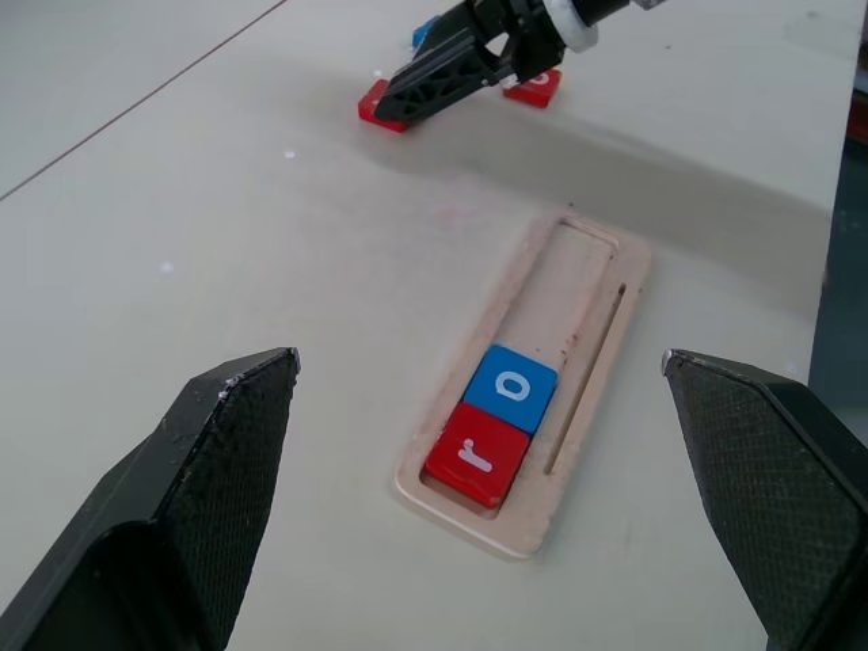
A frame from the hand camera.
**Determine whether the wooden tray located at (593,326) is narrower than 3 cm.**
No.

